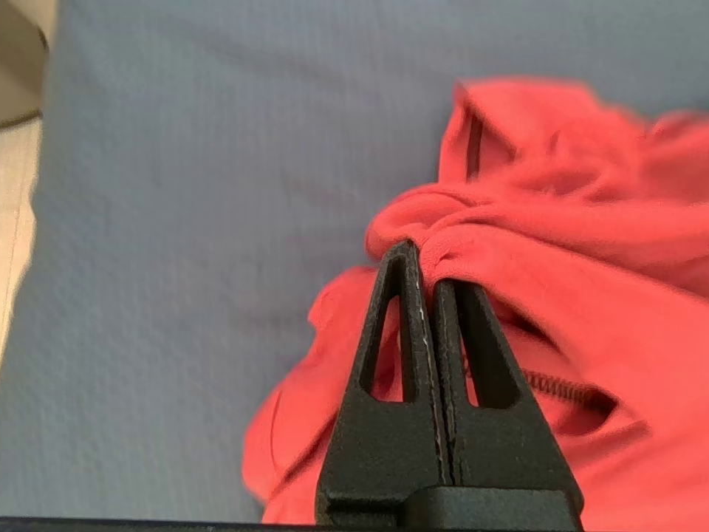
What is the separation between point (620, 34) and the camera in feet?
0.796

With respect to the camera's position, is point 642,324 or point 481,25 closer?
point 642,324

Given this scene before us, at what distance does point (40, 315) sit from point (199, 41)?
16.6 cm

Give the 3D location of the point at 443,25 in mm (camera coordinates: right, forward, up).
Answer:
(47, 255, 128)

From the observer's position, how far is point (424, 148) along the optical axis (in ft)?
0.789

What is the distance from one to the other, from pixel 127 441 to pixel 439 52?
0.814 ft

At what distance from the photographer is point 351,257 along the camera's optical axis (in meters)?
0.228

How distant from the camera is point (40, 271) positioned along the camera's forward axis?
25.5 cm

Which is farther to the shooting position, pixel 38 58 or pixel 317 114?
pixel 38 58

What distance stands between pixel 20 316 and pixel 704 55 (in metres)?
0.374

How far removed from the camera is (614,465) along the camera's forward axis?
0.615 feet

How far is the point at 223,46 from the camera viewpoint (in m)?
0.266

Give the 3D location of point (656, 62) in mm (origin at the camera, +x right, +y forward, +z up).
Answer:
(154, 237, 104)

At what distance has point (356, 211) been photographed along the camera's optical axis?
233 mm

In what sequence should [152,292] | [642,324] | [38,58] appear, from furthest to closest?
[38,58] > [152,292] > [642,324]

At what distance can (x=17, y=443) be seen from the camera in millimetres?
249

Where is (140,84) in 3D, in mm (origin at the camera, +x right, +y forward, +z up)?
(-115, 266, 97)

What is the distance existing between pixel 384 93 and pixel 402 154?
35mm

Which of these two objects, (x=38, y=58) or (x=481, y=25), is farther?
(x=38, y=58)

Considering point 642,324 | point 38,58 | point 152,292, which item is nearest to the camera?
point 642,324

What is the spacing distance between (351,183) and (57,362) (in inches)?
6.66

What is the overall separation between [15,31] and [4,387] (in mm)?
948

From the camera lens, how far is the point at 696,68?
0.768ft
